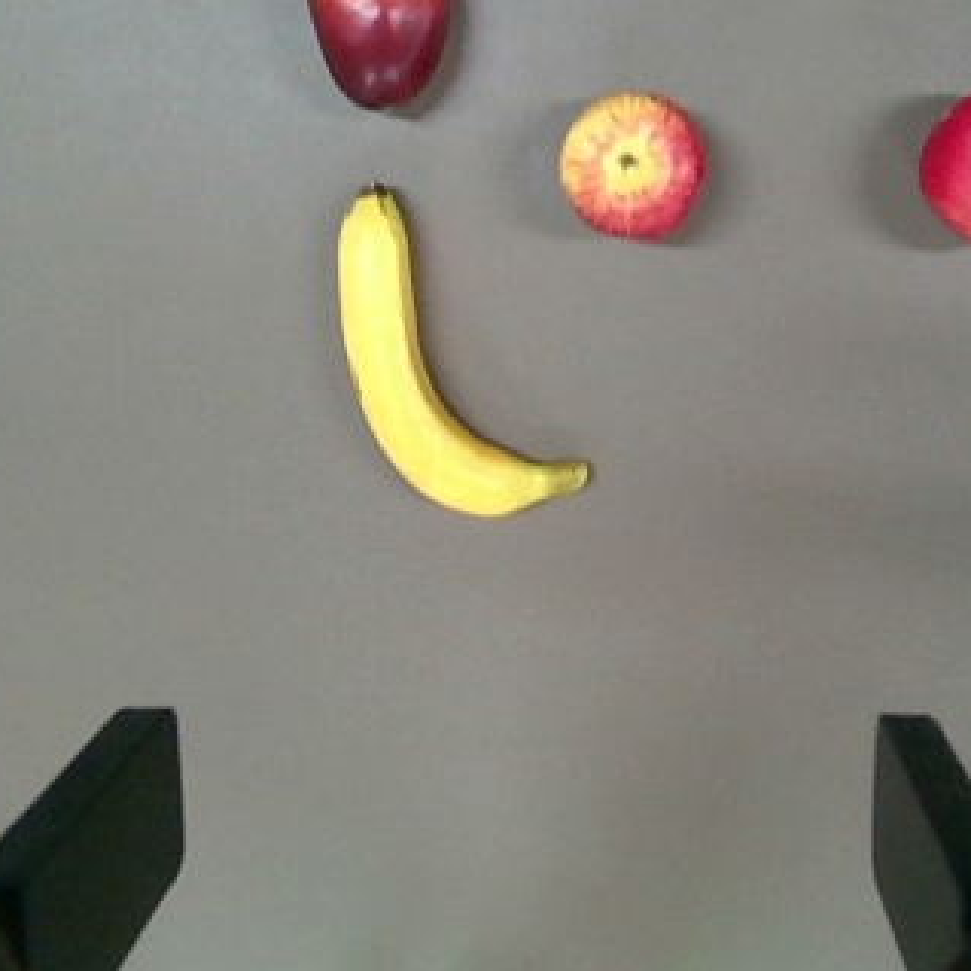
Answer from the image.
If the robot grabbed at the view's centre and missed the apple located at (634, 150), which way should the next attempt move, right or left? Right
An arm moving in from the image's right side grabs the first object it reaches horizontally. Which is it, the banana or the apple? The apple
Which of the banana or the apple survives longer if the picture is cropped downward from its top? The banana
